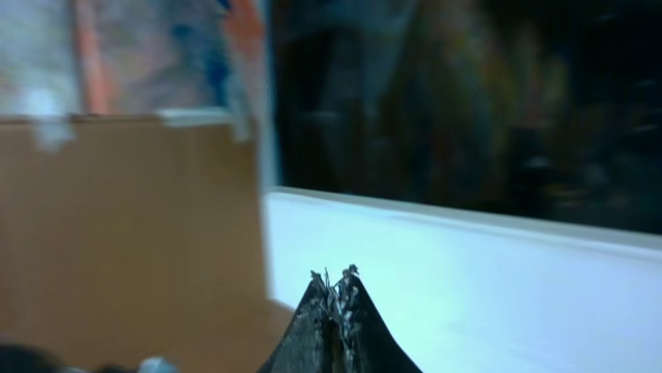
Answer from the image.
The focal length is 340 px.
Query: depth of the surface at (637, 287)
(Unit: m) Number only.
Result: 0.47
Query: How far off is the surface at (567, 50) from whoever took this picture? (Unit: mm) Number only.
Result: 536
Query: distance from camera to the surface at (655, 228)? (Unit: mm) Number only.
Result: 490
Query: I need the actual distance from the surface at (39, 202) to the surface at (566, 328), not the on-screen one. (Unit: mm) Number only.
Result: 969
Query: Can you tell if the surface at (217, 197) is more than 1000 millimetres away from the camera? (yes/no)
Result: No.
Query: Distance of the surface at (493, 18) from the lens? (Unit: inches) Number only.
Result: 24
